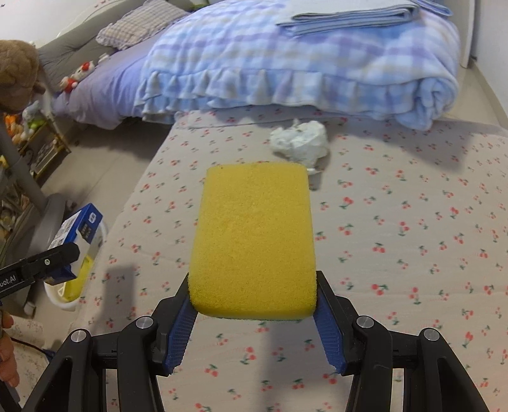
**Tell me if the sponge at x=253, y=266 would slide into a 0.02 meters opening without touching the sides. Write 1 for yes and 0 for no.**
0

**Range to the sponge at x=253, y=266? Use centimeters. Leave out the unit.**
8.6

